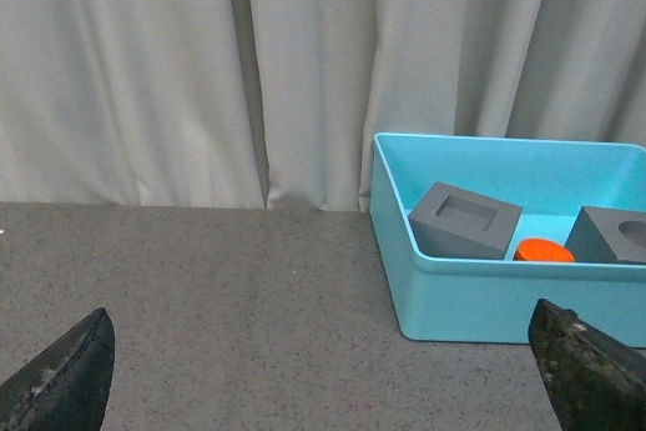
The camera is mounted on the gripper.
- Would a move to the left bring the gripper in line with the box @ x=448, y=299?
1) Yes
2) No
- 2) No
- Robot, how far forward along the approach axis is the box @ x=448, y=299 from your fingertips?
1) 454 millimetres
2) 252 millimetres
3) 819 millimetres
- 2) 252 millimetres
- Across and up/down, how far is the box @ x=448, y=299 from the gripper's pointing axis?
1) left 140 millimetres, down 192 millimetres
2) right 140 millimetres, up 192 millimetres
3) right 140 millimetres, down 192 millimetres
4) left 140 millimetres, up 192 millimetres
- 3) right 140 millimetres, down 192 millimetres
